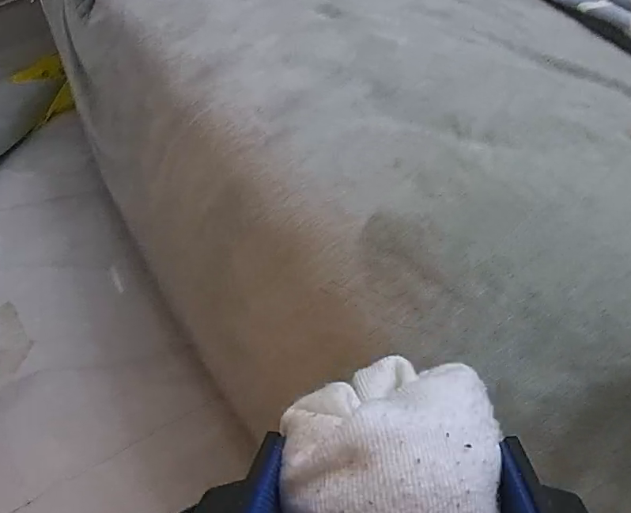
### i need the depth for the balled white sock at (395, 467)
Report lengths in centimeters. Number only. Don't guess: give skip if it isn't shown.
8.9

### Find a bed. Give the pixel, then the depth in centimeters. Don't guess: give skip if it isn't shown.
(395, 154), 27.0cm

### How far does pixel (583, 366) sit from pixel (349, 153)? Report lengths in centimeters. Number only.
17.0

